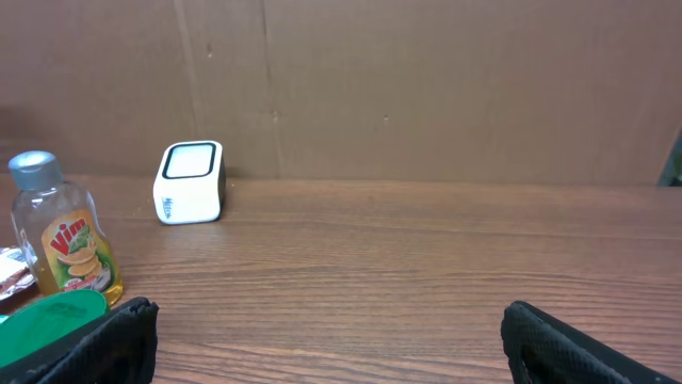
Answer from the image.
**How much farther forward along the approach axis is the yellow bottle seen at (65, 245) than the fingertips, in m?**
0.184 metres

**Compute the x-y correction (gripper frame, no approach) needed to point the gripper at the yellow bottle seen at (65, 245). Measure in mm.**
245 millimetres to the left / 101 millimetres down

